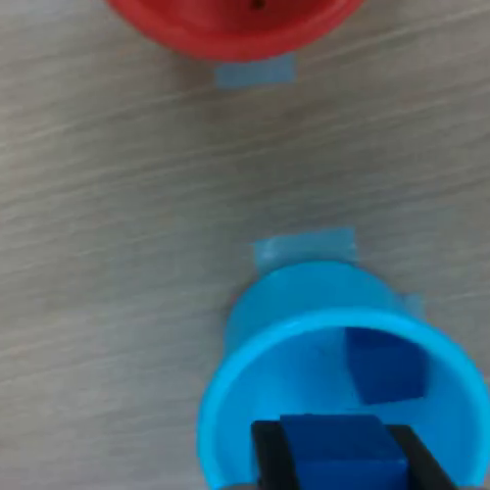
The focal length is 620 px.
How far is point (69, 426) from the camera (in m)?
0.31
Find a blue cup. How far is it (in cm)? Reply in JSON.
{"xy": [284, 366], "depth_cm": 28.2}
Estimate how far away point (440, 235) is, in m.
0.27
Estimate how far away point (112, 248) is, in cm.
27.7
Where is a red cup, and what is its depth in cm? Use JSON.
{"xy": [180, 28], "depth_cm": 17.5}
